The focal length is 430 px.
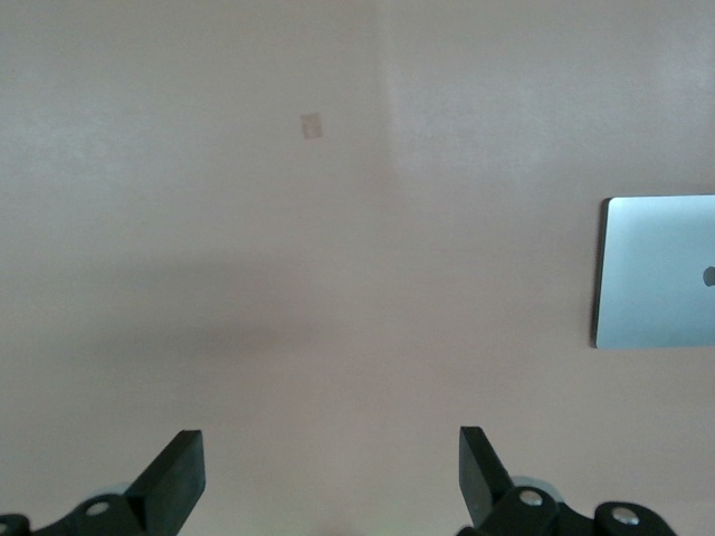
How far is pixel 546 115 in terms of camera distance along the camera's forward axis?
0.540m

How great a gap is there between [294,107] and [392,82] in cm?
12.5

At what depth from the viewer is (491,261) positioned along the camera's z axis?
57.8cm

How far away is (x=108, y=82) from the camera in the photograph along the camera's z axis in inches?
20.58

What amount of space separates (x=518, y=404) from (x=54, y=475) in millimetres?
687

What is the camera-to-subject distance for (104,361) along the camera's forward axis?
596mm

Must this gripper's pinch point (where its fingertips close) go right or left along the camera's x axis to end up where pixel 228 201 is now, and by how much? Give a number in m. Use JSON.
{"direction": "left", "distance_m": 0.160}

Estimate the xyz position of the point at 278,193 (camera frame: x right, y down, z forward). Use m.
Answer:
(-0.105, -0.101, 0.554)

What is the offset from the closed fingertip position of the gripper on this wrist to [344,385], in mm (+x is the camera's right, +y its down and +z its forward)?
(-13, 97, 446)

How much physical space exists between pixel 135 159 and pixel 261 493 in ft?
1.648

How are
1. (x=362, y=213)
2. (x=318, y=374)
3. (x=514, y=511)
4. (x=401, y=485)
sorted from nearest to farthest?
(x=514, y=511) < (x=362, y=213) < (x=318, y=374) < (x=401, y=485)

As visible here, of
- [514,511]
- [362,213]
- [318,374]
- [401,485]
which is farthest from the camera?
[401,485]

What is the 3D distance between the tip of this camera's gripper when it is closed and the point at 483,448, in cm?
5.9

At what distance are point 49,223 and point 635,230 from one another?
2.513 ft

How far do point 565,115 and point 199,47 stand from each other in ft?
1.505

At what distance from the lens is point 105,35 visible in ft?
1.680

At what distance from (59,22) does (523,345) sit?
28.02 inches

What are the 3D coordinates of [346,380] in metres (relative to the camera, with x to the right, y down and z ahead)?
(-0.020, 0.151, 0.608)

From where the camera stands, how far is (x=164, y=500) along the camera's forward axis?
12.0 centimetres

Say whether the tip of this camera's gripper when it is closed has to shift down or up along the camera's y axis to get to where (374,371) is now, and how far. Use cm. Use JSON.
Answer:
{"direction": "down", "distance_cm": 7.6}

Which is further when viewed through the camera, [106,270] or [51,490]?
[51,490]

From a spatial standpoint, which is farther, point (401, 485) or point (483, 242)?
point (401, 485)

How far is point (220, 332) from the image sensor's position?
59.0 cm

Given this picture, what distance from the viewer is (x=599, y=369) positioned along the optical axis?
2.008 ft

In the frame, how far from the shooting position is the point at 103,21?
1.670ft

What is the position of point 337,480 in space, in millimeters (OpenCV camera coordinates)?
(-34, 309, 641)
